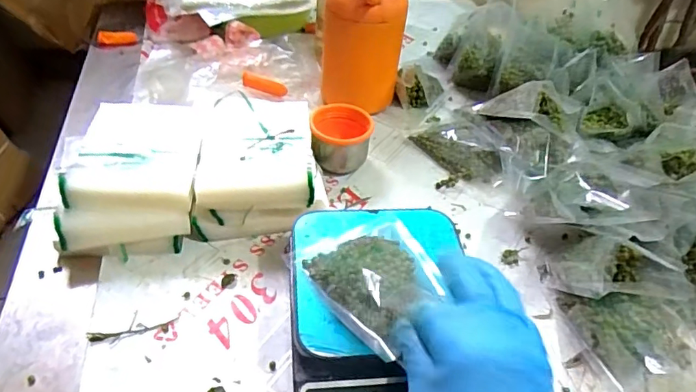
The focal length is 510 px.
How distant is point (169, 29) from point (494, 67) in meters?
0.481

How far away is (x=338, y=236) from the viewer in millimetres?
440

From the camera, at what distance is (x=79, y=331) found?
409 millimetres

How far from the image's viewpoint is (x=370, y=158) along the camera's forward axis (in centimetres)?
59.8

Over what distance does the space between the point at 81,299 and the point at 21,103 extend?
105.6 centimetres

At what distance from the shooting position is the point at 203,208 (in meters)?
0.469

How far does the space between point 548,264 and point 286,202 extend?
0.866 ft

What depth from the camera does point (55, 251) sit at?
0.461 metres

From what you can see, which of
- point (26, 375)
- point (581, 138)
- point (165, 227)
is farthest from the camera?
point (581, 138)

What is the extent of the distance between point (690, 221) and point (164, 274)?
445mm

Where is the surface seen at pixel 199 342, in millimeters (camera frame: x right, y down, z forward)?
(-122, 119, 413)

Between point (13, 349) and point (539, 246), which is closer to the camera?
point (13, 349)

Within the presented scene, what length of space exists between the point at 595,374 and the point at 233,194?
1.127 ft

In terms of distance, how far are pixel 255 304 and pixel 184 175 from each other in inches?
6.00

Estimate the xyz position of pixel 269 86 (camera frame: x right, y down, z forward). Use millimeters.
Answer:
(-103, -143, 662)

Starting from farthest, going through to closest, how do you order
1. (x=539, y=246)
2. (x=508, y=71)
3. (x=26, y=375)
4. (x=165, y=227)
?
(x=508, y=71)
(x=539, y=246)
(x=165, y=227)
(x=26, y=375)

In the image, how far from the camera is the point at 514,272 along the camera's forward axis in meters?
0.493

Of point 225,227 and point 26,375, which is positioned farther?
point 225,227

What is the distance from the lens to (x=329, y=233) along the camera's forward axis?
44.4 cm

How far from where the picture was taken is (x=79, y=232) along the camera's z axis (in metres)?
0.446

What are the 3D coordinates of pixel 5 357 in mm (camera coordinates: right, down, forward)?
(-263, 124, 388)

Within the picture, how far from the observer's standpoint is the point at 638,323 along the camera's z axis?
409mm

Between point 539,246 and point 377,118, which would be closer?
point 539,246
